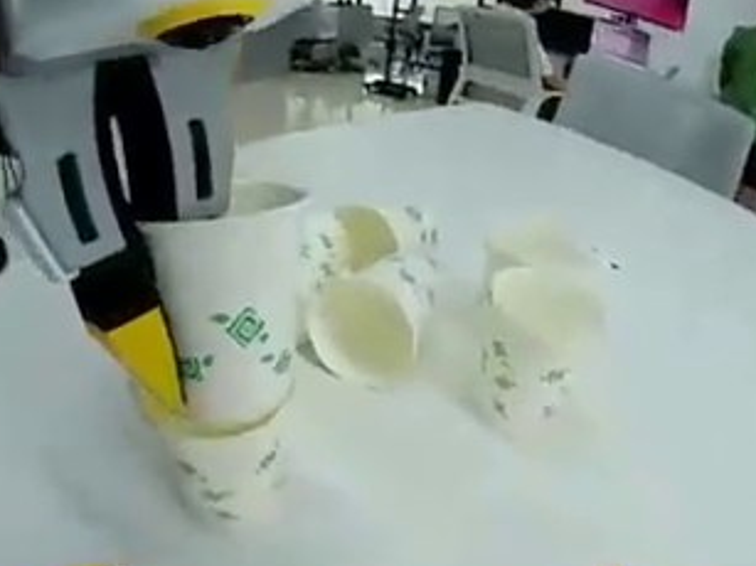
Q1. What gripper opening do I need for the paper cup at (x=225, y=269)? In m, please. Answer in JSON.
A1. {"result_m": 0.046}

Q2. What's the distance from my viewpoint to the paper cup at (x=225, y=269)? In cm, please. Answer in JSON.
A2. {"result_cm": 16.1}

